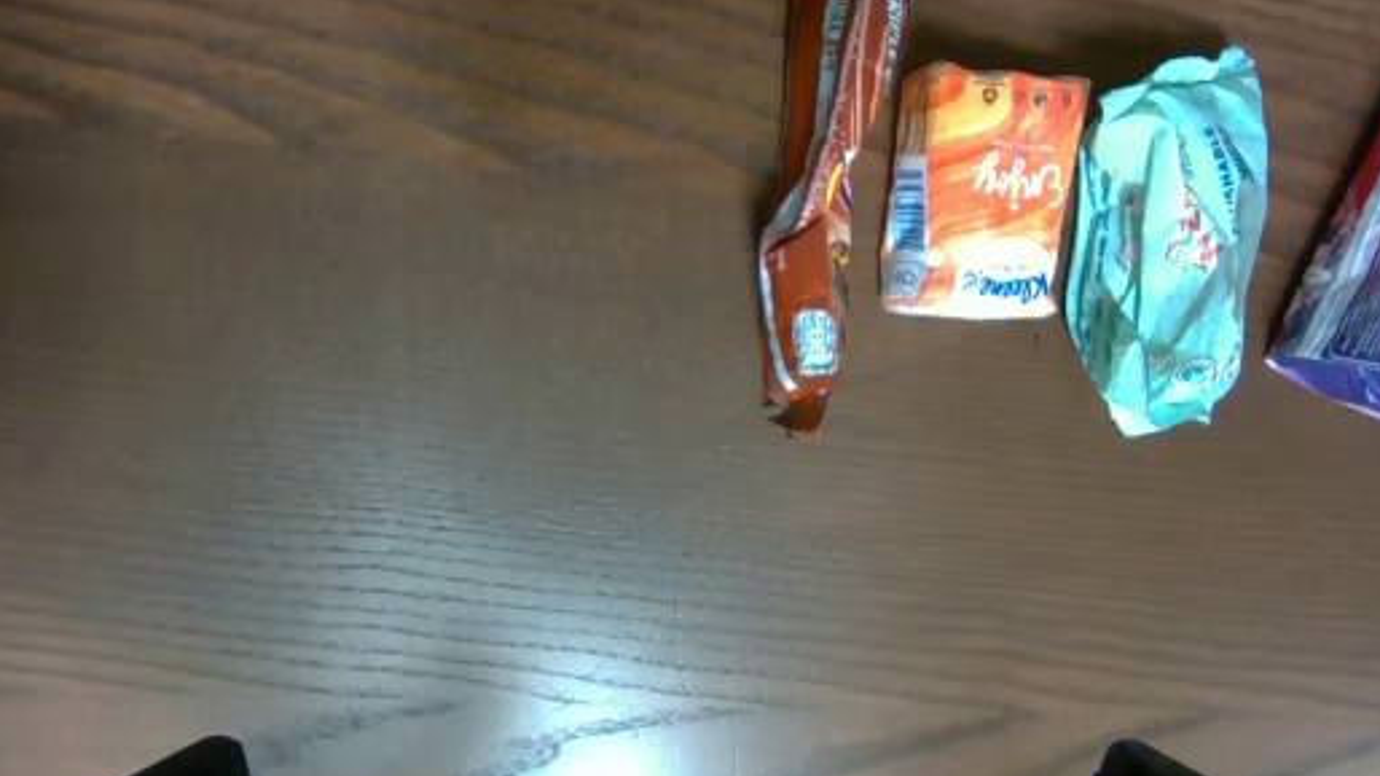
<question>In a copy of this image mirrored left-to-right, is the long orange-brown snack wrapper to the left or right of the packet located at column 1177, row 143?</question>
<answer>right</answer>
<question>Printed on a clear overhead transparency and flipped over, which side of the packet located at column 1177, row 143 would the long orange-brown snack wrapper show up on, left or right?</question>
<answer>right</answer>
